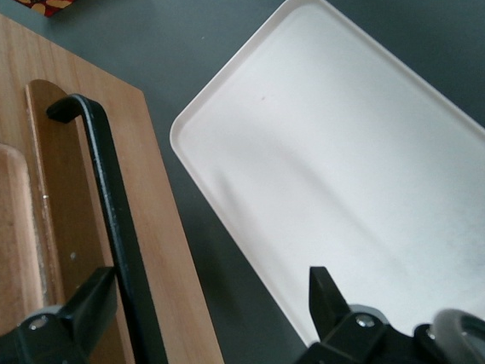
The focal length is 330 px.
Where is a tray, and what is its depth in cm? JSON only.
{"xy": [354, 143], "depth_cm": 35.8}
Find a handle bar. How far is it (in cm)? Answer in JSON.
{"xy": [111, 186], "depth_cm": 15.2}
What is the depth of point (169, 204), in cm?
24.7
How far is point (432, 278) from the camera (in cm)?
30.9
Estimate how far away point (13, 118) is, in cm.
15.7
